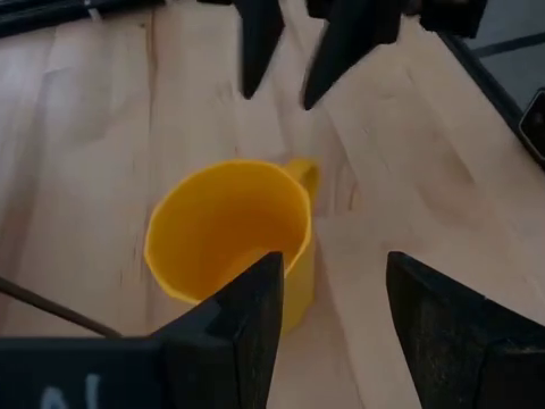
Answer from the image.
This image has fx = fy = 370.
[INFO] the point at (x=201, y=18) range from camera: 51 cm
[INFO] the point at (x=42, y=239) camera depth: 34 cm
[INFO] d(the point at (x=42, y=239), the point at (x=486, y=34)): 202 cm
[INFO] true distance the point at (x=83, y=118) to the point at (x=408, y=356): 44 cm
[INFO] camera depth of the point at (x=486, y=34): 168 cm
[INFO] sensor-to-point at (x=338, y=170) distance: 32 cm
